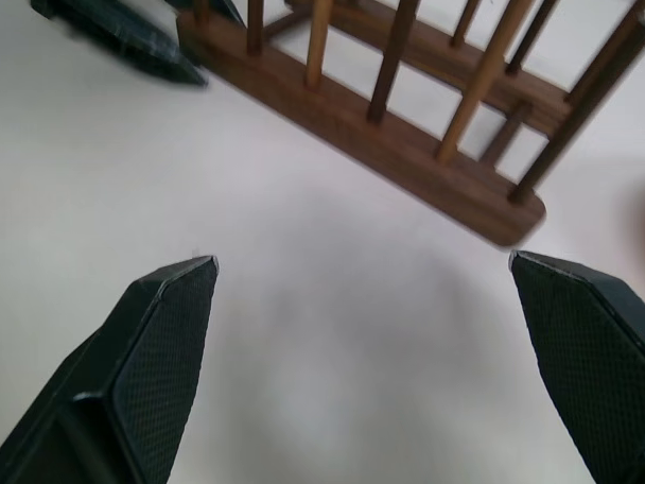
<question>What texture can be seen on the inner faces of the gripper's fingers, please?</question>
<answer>A fine grid-like texture</answer>
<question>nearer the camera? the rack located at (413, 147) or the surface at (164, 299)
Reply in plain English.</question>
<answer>In this photo, of the rack located at (413, 147) and the surface at (164, 299), the one closer to the camera is the surface at (164, 299).</answer>
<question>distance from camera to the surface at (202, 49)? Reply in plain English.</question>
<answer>From the lens, the surface at (202, 49) is about 22.6 cm away.</answer>
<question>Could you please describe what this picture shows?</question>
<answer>Two dark gripper fingers are held apart over a pale surface, with a brown wooden rack with upright rods and a dark, partly visible object near the top.</answer>
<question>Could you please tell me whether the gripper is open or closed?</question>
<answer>The gripper is open.</answer>
